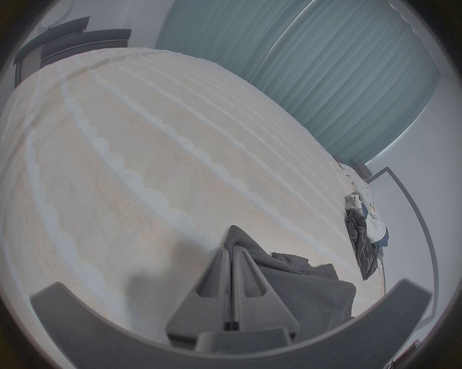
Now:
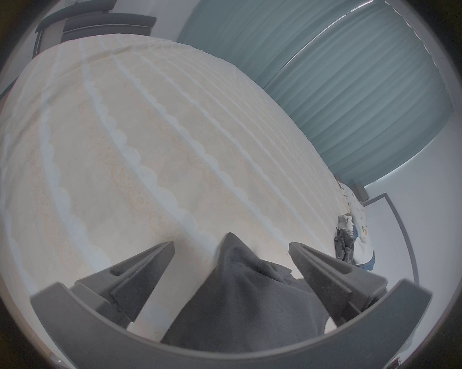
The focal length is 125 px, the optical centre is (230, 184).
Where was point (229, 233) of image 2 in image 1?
[231, 227]
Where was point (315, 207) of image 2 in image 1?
[320, 189]
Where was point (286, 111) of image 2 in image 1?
[275, 100]
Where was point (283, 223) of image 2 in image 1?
[290, 210]
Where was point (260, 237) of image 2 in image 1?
[268, 228]
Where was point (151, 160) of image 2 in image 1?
[136, 162]
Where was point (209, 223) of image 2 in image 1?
[207, 221]
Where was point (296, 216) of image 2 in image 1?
[303, 201]
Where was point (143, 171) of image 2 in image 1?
[128, 174]
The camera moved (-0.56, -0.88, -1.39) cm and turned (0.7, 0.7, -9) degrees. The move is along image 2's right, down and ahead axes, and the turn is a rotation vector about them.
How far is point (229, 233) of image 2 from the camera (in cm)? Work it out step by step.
In image 1: (231, 227)
Lens distortion: small
Corrected for the turn = (231, 227) rotated by (-0.7, -0.7, 9) degrees = (223, 228)
Parallax in x = 223 - 229 = -6 px, too small to triangulate
Estimated depth: about 12.8 cm
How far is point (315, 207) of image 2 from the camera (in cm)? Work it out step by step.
In image 1: (320, 189)
Lens distortion: too large to triangulate
Estimated depth: about 31.5 cm
